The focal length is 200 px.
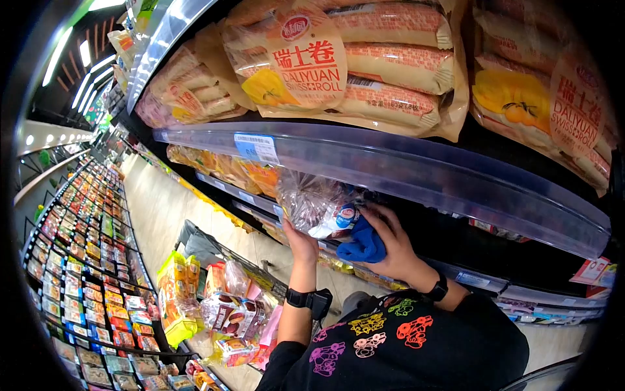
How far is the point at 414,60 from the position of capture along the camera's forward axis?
0.086 meters

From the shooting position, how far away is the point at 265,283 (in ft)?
2.962

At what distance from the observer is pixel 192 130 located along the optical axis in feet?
1.018

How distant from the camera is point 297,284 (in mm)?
363

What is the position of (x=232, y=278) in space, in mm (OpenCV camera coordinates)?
(-314, 301, 628)

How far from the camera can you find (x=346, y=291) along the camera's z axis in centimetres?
132.0

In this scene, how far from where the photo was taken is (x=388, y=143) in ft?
0.450

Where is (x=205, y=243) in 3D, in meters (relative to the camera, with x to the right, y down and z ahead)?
(-0.601, 0.258, 0.916)

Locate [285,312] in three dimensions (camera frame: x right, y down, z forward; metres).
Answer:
(-0.070, 0.242, 0.359)

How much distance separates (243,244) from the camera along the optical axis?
5.927 feet

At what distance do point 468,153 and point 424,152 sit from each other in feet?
0.104

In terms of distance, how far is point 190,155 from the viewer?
21.11 inches

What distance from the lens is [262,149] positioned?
0.220 m
